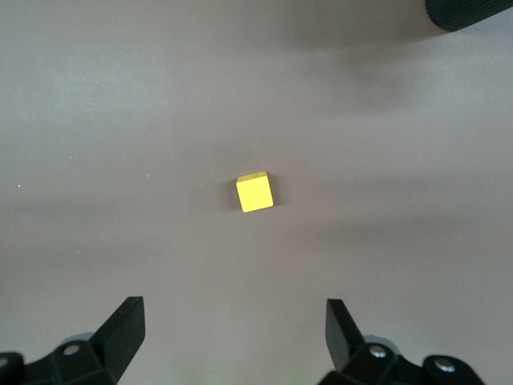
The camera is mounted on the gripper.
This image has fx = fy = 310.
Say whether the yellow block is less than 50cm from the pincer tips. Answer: Yes.
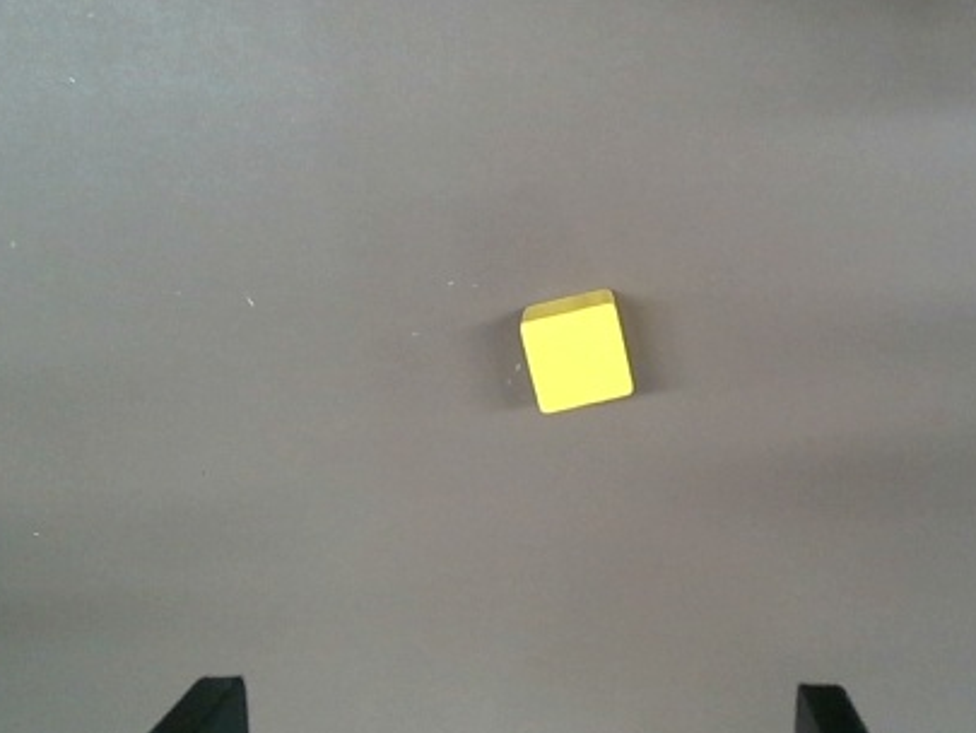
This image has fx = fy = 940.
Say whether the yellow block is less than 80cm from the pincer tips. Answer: Yes.
